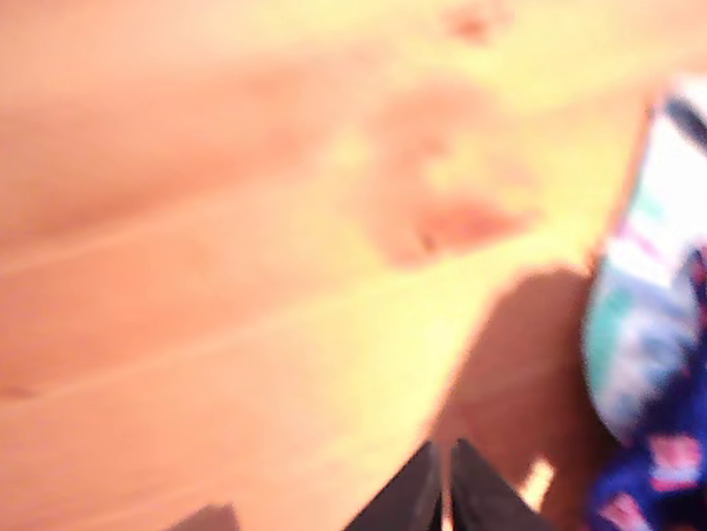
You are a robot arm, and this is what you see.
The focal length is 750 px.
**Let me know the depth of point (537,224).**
Estimated at 28.6 cm.

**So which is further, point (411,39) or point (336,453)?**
That's point (411,39).

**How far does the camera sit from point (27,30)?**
That's 30.3 cm.

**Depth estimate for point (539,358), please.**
I'd say 26.8 cm.

